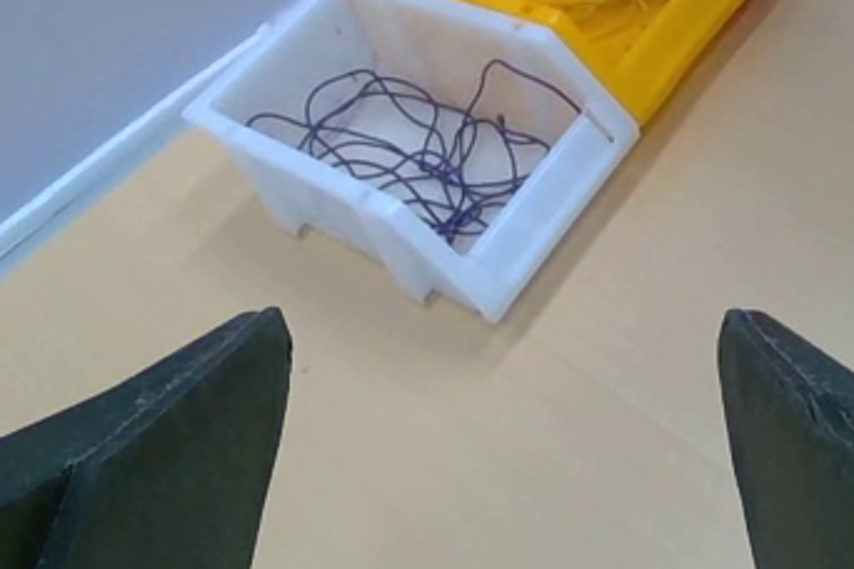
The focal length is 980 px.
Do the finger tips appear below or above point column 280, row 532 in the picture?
above
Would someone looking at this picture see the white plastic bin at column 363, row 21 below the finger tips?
no
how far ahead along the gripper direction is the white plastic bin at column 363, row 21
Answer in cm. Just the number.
33.2
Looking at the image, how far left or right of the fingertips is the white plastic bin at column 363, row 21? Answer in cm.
8.7 to the left
